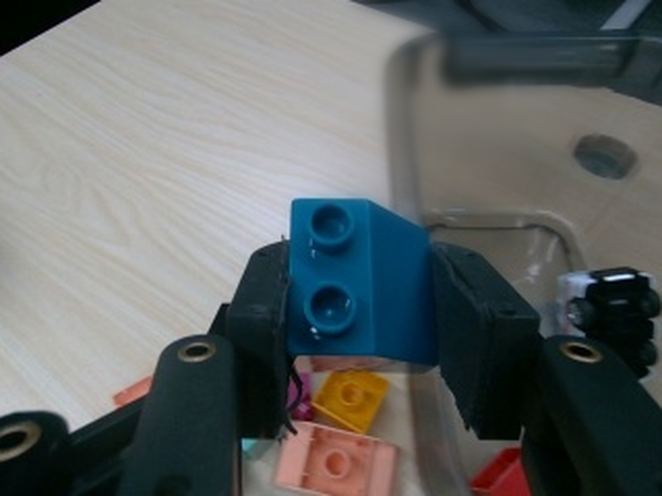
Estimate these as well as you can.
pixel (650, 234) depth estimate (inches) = 12.3
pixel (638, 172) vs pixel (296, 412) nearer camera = pixel (296, 412)
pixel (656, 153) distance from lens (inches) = 10.3
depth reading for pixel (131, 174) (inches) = 14.2
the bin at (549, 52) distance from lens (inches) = 9.3
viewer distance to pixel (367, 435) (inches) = 9.7
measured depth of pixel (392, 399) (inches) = 10.1
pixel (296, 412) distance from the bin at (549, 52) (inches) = 9.0
